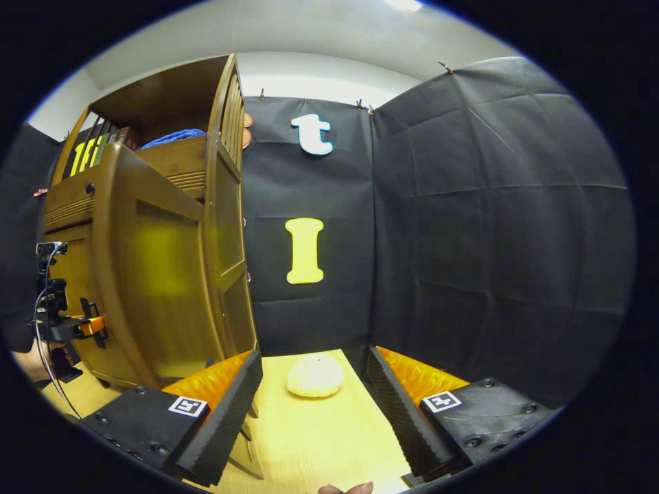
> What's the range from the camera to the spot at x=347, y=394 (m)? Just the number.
0.491
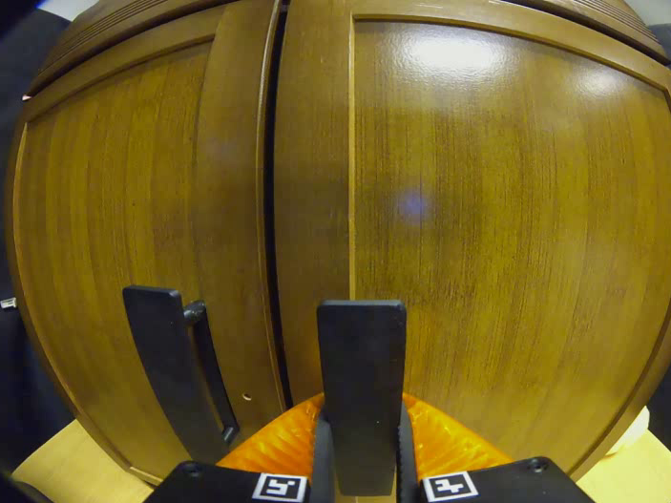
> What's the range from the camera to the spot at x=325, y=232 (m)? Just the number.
0.117
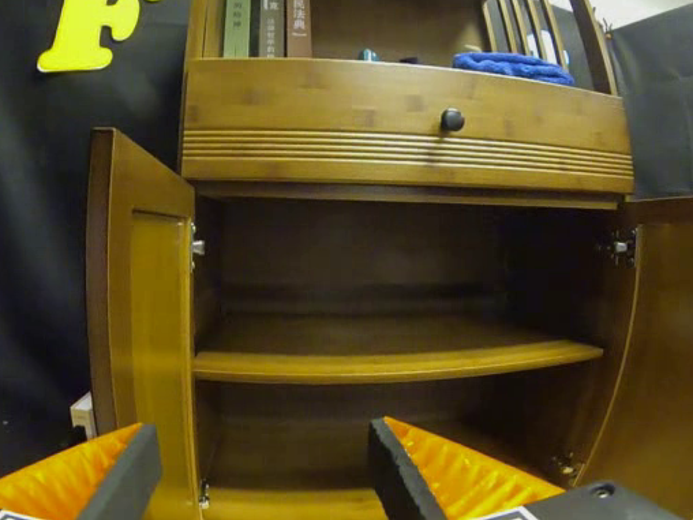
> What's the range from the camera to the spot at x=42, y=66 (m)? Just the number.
0.252
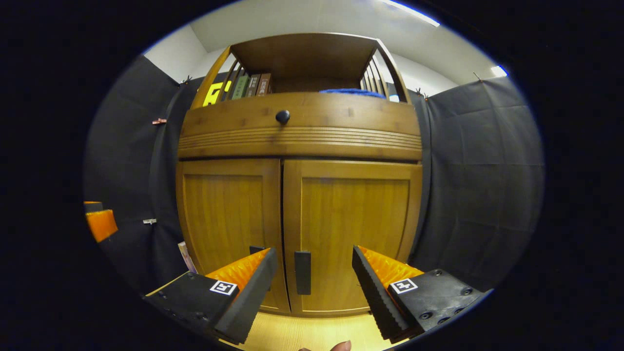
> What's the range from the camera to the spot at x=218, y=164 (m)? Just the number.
0.257
